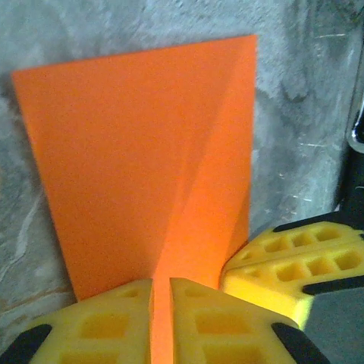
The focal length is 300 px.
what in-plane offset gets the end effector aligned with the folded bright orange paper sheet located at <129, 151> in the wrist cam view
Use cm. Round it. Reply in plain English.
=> Translate 1 cm to the left and 4 cm up.
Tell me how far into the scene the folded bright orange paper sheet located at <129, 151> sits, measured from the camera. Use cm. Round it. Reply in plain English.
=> Around 8 cm.
